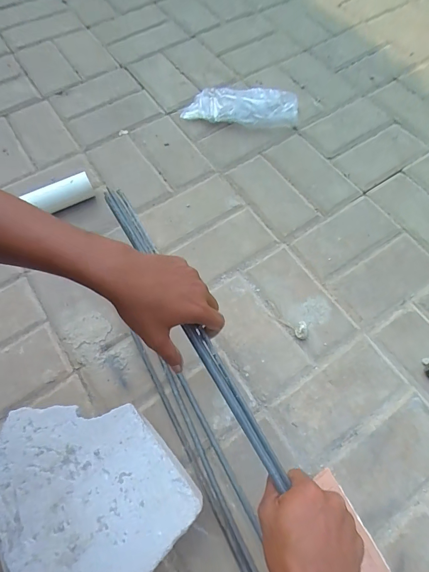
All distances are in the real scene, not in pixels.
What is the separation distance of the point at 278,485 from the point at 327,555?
0.223 ft

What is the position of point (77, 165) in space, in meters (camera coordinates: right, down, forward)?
(-0.299, -0.264, 0.711)

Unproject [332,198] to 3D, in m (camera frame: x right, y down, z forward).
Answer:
(0.248, -0.183, 0.685)

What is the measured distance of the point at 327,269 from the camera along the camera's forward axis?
2.010 feet

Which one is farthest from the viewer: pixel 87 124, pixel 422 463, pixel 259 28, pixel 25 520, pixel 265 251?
pixel 259 28

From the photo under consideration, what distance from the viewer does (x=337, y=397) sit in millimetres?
512

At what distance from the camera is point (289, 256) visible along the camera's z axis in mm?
616

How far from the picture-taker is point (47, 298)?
0.576m

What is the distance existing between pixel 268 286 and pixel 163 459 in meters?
0.326

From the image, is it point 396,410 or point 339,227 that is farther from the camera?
point 339,227

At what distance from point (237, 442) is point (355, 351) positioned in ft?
0.801

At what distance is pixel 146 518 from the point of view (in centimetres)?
37.9

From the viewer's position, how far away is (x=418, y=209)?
67.4 centimetres

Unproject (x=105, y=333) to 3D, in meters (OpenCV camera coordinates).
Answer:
(-0.186, 0.082, 0.556)

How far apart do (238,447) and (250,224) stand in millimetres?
397

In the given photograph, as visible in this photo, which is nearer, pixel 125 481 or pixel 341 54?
pixel 125 481

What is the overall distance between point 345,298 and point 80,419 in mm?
468

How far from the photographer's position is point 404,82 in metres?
0.857

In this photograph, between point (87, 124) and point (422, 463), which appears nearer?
point (422, 463)

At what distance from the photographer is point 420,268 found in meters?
0.616

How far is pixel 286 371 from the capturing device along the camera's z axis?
527 millimetres

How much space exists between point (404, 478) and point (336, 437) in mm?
103

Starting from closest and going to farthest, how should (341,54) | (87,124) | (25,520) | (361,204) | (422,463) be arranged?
(25,520) < (422,463) < (361,204) < (87,124) < (341,54)
